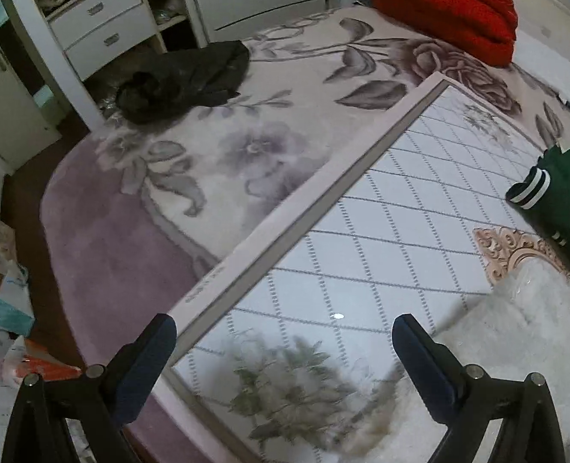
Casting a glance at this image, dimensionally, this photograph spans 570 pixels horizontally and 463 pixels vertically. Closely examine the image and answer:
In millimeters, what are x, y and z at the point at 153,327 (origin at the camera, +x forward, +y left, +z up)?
(90, 52, -37)

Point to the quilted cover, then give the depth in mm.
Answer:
[366, 227], 325 mm

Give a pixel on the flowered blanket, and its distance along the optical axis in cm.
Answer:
[217,153], 41.5 cm

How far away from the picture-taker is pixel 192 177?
1.290 ft

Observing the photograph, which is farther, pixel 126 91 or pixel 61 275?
pixel 126 91

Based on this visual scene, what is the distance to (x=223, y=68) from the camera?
1.663ft

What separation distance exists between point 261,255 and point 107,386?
26.5cm

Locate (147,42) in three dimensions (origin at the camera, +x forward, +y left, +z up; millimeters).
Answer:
(940, 687, 949)

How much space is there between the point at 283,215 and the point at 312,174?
0.265ft

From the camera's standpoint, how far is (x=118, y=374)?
62mm

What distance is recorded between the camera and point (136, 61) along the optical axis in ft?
3.23

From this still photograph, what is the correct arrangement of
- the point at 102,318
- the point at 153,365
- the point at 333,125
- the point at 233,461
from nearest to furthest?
the point at 153,365 < the point at 233,461 < the point at 102,318 < the point at 333,125

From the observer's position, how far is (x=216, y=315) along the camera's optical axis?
0.29 m

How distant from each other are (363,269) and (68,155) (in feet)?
2.31

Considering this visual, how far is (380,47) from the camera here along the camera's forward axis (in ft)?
1.97

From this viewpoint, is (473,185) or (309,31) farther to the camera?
(309,31)

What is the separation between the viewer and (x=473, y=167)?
1.194 ft

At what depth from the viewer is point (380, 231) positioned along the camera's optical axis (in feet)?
1.05

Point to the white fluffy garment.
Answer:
[495,333]

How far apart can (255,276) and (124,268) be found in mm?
195

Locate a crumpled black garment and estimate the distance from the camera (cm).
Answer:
(186, 76), 46.6 cm
